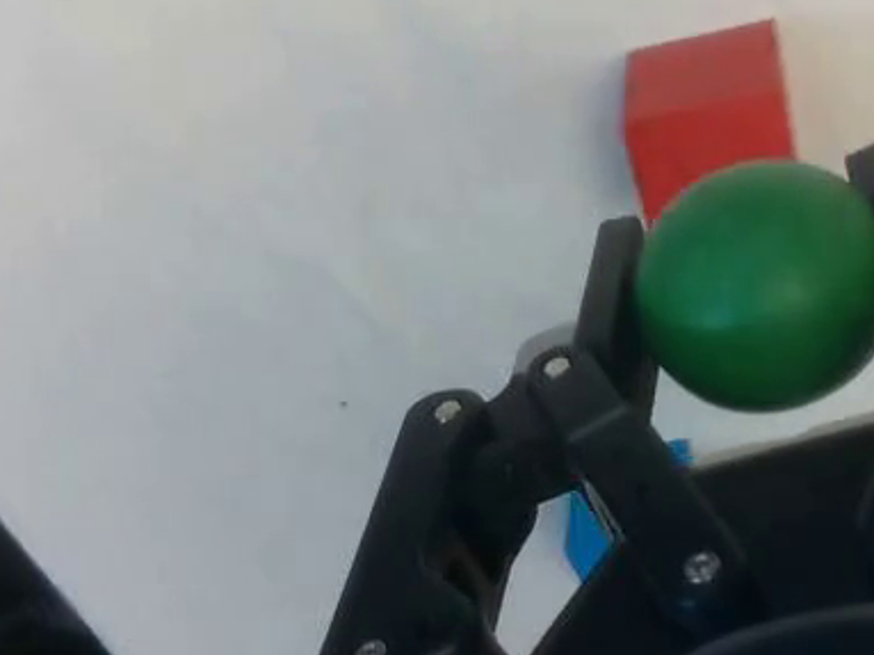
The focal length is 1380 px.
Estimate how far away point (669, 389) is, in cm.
54.5
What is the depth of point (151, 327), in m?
0.543
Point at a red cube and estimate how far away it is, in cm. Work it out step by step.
Pixel: (703, 94)
Edge pixels: (627, 139), (785, 104)
Size in pixels = sqrt((785 - 627)^2 + (139 - 104)^2) = 162 px
Real size ≈ 4.8 cm
Depth = focal length * real size / size in pixels = 1380 * 4.8 / 162 = 40.9 cm
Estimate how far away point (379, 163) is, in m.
0.489
